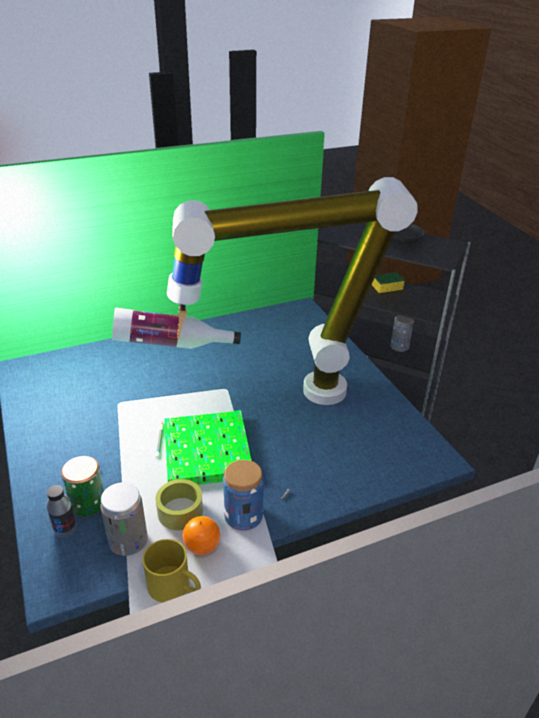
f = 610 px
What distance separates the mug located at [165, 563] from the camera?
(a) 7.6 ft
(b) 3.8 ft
(b) 3.8 ft
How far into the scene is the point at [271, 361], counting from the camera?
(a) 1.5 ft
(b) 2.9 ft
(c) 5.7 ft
(c) 5.7 ft
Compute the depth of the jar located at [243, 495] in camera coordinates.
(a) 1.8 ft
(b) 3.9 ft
(b) 3.9 ft
